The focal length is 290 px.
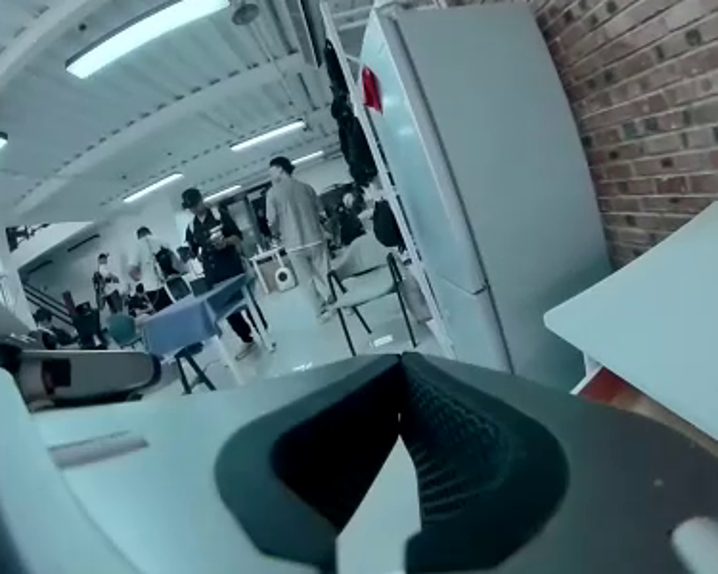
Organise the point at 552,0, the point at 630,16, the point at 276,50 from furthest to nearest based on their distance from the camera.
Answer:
the point at 276,50
the point at 552,0
the point at 630,16

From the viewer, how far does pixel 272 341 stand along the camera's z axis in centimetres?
311.9

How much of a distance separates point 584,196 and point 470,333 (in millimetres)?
612

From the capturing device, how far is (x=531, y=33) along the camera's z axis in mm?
574

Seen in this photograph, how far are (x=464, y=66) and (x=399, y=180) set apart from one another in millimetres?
521

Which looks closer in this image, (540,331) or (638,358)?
(638,358)

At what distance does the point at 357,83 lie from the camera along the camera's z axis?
1081mm

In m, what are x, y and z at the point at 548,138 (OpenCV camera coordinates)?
(0.568, -0.427, 0.668)

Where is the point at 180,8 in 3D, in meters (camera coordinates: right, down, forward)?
(-1.150, -1.524, 1.092)

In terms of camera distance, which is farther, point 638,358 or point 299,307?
point 299,307

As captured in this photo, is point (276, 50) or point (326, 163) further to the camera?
point (326, 163)

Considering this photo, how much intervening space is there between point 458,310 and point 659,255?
657 mm

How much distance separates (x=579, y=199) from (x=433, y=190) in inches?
19.62

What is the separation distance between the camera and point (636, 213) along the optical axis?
0.65 metres

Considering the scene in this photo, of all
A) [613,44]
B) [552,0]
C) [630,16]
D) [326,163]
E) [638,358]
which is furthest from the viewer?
[326,163]

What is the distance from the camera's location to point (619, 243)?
77.7 cm

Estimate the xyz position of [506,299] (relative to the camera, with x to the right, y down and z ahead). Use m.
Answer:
(0.421, 0.050, 0.778)

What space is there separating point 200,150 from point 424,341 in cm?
403.4

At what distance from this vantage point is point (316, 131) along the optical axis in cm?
361.2

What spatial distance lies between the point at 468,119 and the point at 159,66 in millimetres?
3104

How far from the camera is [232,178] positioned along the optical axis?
4.02 metres

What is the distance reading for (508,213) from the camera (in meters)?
0.71

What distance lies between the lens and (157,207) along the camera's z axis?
4024mm
